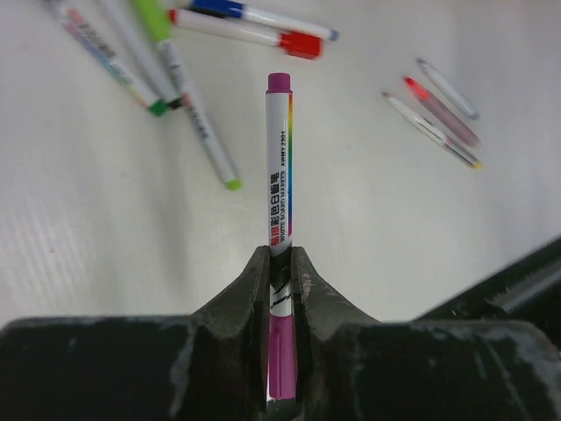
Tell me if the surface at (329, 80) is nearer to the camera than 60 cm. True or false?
True
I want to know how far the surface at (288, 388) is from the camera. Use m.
0.151 m
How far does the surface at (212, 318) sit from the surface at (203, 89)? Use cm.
18.1 cm
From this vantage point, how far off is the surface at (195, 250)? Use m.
0.226 m
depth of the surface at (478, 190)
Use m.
0.341 m
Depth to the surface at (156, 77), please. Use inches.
7.9 in
